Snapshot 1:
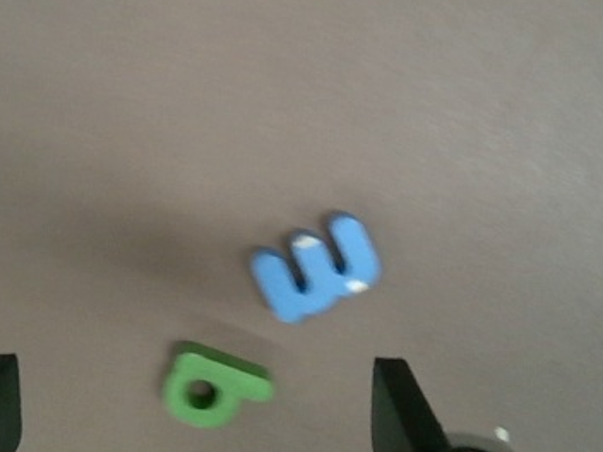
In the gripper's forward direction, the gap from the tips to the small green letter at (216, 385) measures 5.1 centimetres.
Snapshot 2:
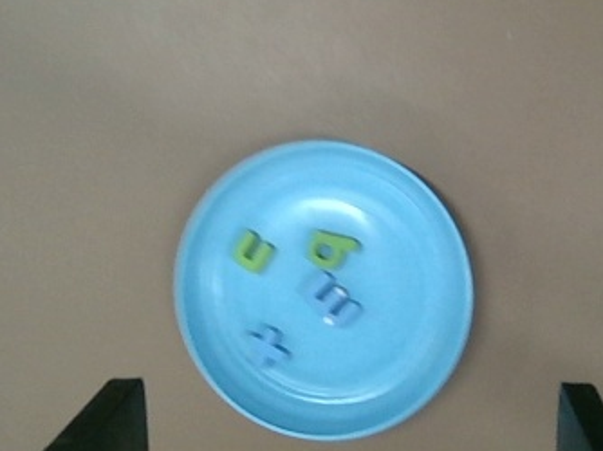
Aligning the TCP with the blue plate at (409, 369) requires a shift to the right.
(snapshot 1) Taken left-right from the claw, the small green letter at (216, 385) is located 0.4 centimetres to the right.
